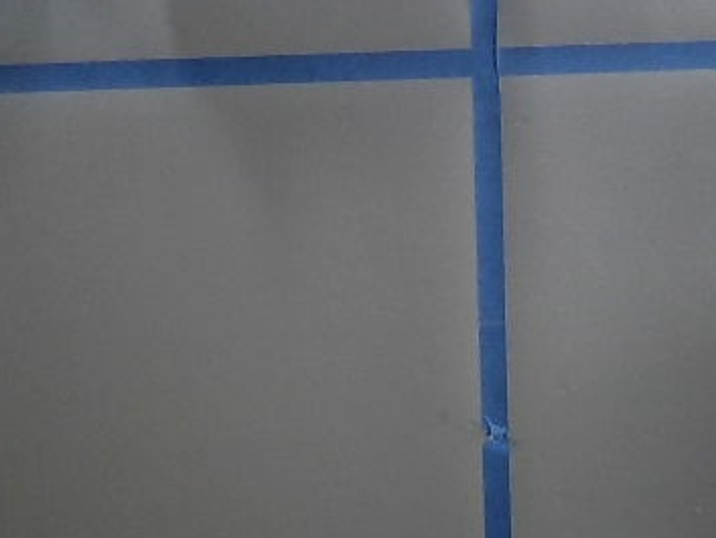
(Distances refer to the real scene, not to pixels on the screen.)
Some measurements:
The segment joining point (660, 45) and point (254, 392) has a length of 19.0 centimeters.
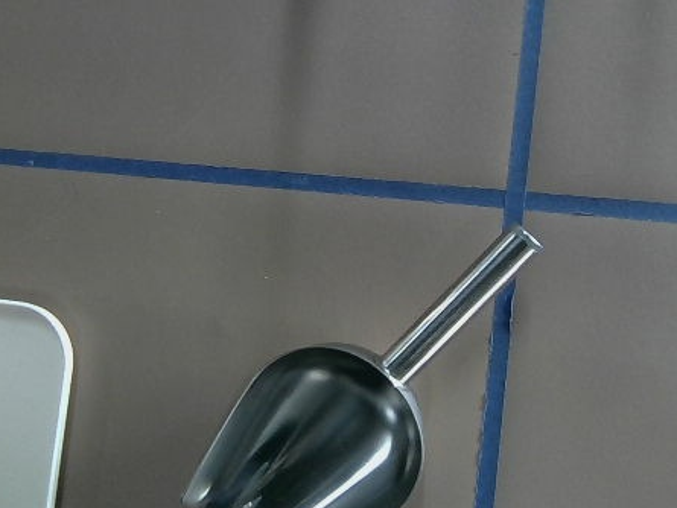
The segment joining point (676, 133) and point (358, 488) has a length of 24.9 centimeters.
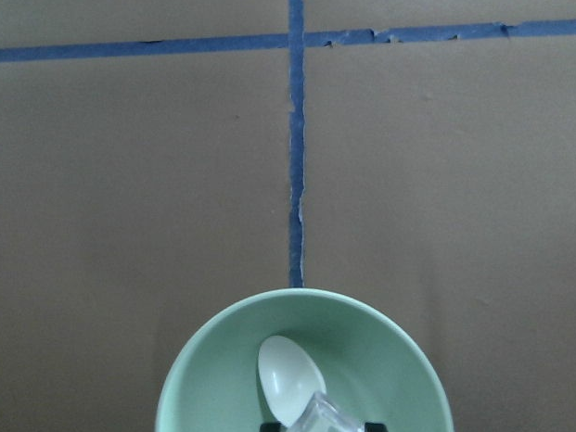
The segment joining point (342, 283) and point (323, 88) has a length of 12.2 centimeters.
